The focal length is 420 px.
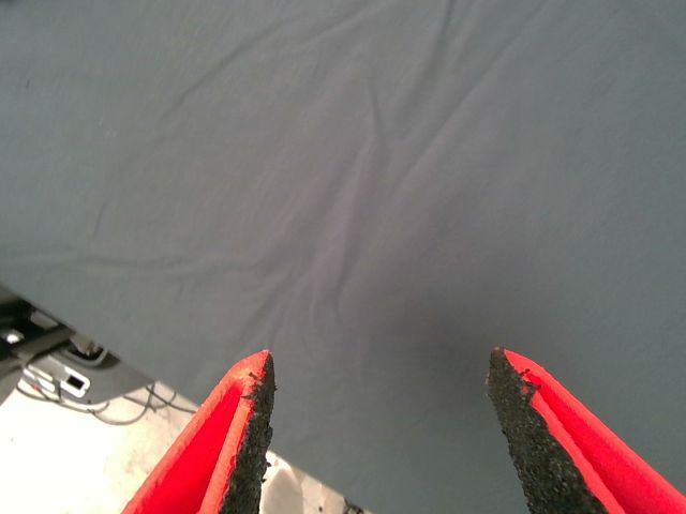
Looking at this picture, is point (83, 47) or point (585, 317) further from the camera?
point (585, 317)

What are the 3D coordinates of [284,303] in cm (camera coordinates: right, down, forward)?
(-4.9, 3.1, 32.8)

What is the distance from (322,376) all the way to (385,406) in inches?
2.39

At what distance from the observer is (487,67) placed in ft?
0.921

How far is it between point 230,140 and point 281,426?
24.1 centimetres

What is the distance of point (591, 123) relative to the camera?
0.951 ft

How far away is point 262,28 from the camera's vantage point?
27.3 cm

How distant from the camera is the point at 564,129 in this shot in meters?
0.291

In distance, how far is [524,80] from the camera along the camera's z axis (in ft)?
0.927

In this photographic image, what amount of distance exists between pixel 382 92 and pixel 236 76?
0.101 metres

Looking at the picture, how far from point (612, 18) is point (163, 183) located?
13.00 inches

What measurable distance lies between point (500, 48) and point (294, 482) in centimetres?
123.8

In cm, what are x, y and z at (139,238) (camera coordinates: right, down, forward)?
(-15.7, -2.0, 31.3)

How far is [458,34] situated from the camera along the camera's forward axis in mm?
275

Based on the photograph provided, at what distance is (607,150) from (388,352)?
0.223 meters

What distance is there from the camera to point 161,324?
333 mm

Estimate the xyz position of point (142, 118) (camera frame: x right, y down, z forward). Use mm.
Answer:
(-144, -103, 289)

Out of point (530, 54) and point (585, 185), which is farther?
point (585, 185)

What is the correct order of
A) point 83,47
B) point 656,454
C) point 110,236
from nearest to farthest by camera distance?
point 83,47 < point 110,236 < point 656,454

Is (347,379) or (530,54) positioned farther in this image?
(347,379)

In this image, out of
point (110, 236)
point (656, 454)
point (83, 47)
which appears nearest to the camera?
point (83, 47)

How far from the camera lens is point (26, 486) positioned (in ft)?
4.815

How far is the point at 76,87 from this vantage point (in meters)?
0.283
